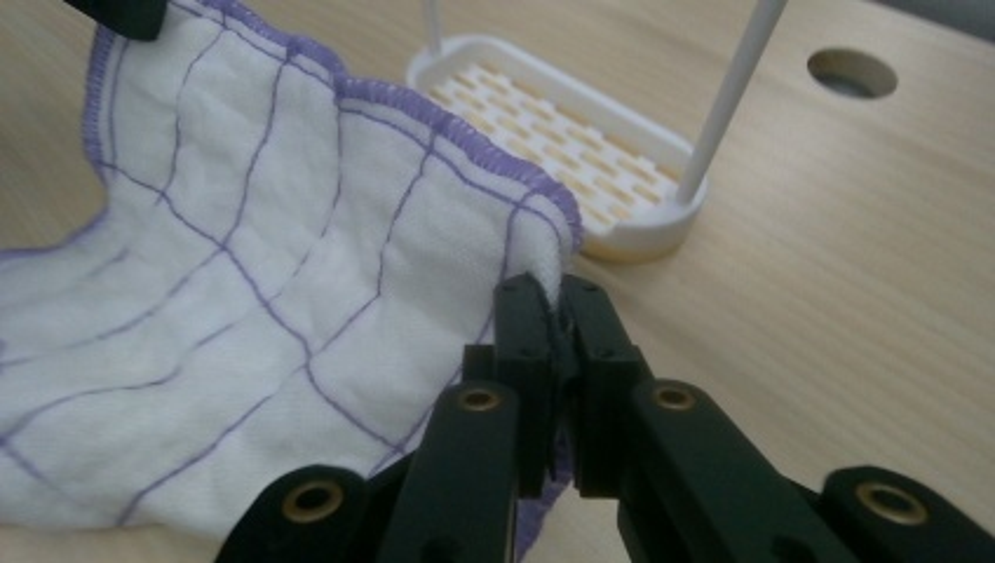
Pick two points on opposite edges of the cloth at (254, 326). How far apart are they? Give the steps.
Physical size ≈ 15.9 cm
Endpoints: (169, 524), (362, 81)
Size in the image = √((362 - 169)² + (524 - 81)²) = 483 px
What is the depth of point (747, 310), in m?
0.215
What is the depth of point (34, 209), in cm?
25.3
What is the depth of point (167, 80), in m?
0.202
